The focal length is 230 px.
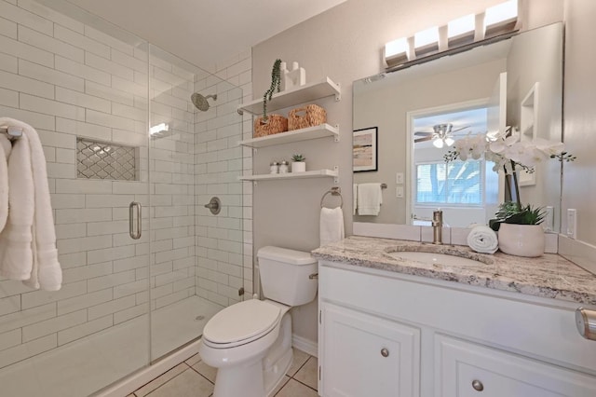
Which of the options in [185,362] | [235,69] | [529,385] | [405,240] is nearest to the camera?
[529,385]

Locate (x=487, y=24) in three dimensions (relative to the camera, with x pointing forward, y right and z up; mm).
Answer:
(1129, 927, 850)

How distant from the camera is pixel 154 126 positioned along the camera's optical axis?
1840mm

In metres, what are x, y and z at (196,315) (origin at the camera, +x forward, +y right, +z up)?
(2.01, -0.89, -1.02)

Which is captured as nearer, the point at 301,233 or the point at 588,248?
the point at 588,248

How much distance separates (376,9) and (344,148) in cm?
86

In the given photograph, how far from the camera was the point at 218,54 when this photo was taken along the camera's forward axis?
2.10 meters

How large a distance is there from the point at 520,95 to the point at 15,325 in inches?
119

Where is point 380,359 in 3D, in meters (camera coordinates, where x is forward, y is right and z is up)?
(0.95, 0.34, -0.66)

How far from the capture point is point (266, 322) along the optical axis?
126 cm

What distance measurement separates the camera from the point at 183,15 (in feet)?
5.43

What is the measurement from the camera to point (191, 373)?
4.87ft

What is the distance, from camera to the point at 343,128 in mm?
1544

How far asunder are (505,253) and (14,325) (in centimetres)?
268

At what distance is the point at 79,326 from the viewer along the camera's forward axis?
160 centimetres

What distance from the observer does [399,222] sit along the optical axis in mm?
1378

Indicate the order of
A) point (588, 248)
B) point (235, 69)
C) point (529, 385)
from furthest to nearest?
1. point (235, 69)
2. point (588, 248)
3. point (529, 385)

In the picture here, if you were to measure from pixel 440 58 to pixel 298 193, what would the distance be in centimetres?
115

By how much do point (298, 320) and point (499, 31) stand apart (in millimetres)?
2081

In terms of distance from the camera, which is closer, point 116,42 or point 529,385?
point 529,385

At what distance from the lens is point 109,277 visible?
1737mm

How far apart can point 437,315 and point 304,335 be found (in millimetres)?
1168
